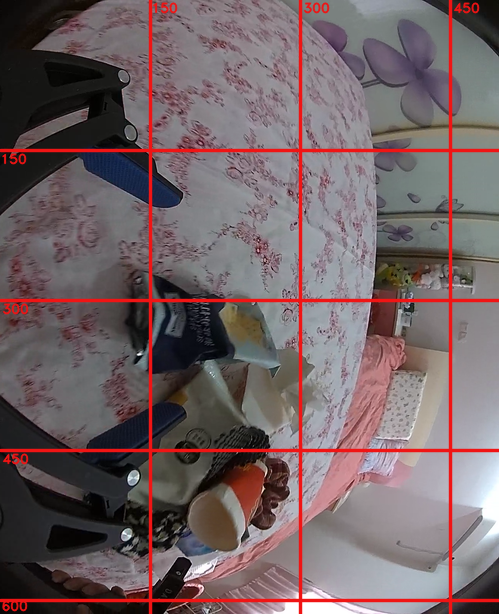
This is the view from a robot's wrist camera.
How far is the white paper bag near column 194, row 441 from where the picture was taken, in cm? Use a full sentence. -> The white paper bag near column 194, row 441 sits 13.9cm from the camera.
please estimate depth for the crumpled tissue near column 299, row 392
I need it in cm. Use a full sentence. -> The crumpled tissue near column 299, row 392 lies at roughly 19.1cm from the camera.
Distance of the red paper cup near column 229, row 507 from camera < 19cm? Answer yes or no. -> yes
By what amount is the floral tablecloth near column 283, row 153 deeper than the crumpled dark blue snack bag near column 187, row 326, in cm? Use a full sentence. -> The depth gap between the crumpled dark blue snack bag near column 187, row 326 and the farther floral tablecloth near column 283, row 153 is 7.6cm.
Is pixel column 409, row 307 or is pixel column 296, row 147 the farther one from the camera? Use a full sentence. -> Between pixel column 409, row 307 and pixel column 296, row 147, the more distant from the lens is pixel column 409, row 307.
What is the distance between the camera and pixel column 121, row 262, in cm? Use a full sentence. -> The distance from the camera to pixel column 121, row 262 is 12.7cm.
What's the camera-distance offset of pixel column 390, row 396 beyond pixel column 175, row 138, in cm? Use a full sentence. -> From the camera, pixel column 390, row 396 is more distant than pixel column 175, row 138 by 154.2cm.
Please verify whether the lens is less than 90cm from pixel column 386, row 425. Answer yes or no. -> no
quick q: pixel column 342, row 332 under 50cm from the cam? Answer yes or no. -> yes
